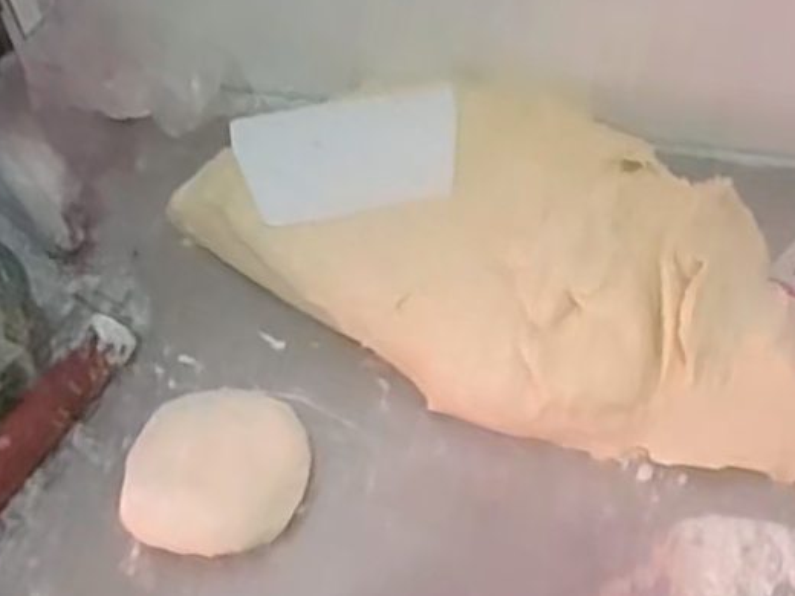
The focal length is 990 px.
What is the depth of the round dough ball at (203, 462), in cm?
55.6
